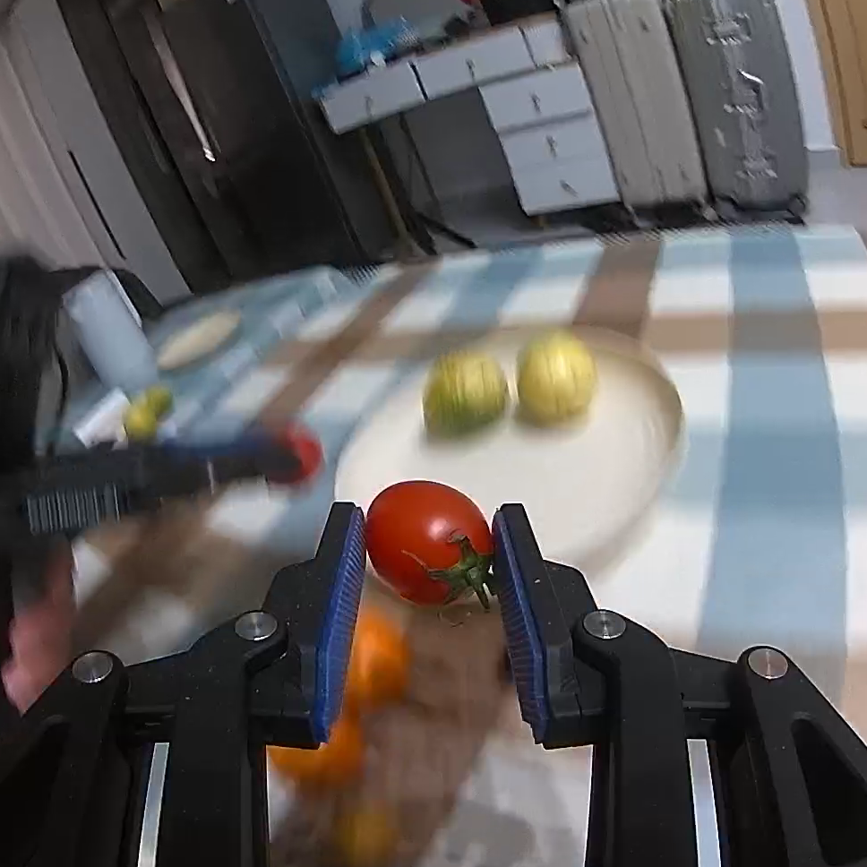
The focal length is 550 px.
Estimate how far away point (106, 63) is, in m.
2.355
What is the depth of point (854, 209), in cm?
144.6
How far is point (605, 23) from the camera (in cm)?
140.3
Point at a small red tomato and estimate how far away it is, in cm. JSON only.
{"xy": [427, 542], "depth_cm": 12.3}
